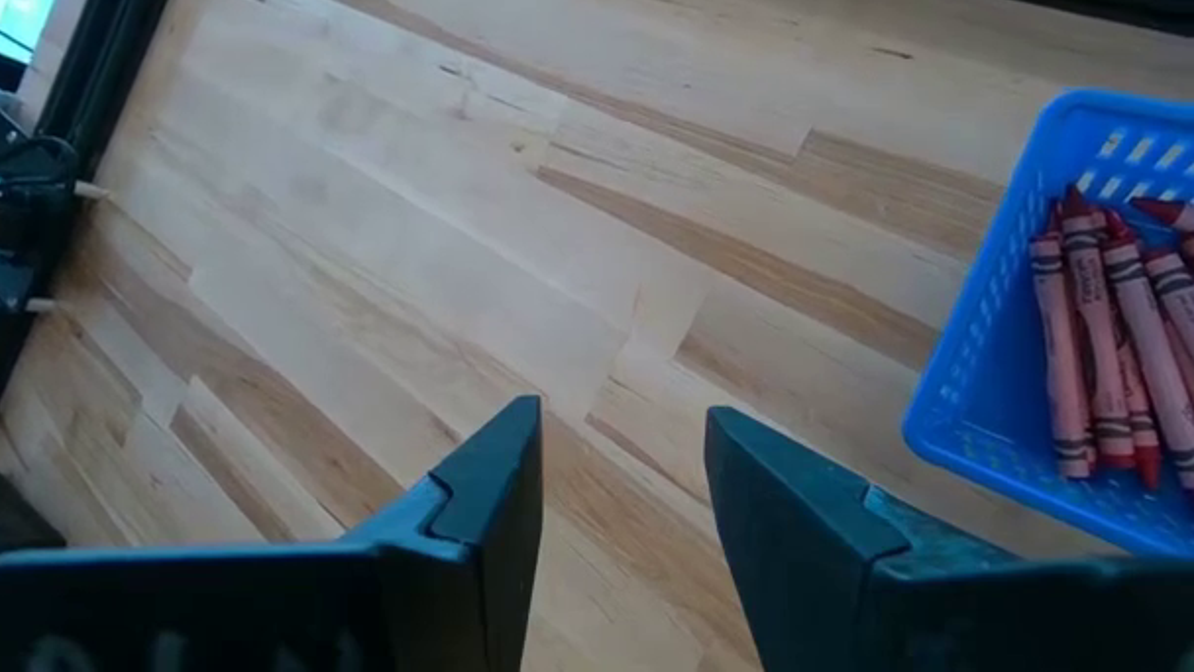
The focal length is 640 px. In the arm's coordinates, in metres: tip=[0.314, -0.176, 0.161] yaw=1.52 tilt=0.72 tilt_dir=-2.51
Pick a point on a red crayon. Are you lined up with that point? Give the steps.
Red crayon: at (1167, 211)
Spot straight below the gripper: (810, 429)
Error right in the image ≈ 0.114 m
Error up in the image ≈ 0.067 m
Image right, in the arm's axes = (cos(yaw), sin(yaw)) = (cos(1.52), sin(1.52)) = (0.051, 0.999)
Image up, in the arm's axes = (-sin(yaw), cos(yaw)) = (-0.999, 0.051)
Move = error right · image right + error up · image up = 0.114 · (0.051, 0.999) + 0.067 · (-0.999, 0.051) = (-0.061, 0.117) m
Target = tip + move = (0.314, -0.176) + (-0.061, 0.117) = (0.253, -0.059) m
Length of the move = √((-0.061)² + 0.117²) = 0.132 m
Lined up (within 0.02 m)? 0.132 ≥ 0.02, so no
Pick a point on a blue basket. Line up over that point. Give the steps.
Blue basket: at (1110, 144)
Spot straight below the gripper: (810, 429)
Error right in the image ≈ 0.097 m
Error up in the image ≈ 0.083 m
Image right, in the arm's axes = (cos(yaw), sin(yaw)) = (cos(1.52), sin(1.52)) = (0.051, 0.999)
Image up, in the arm's axes = (-sin(yaw), cos(yaw)) = (-0.999, 0.051)
Move = error right · image right + error up · image up = 0.097 · (0.051, 0.999) + 0.083 · (-0.999, 0.051) = (-0.078, 0.101) m
Target = tip + move = (0.314, -0.176) + (-0.078, 0.101) = (0.236, -0.075) m
Length of the move = √((-0.078)² + 0.101²) = 0.128 m
Lined up before moving (within 0.02 m)? 0.128 ≥ 0.02, so no
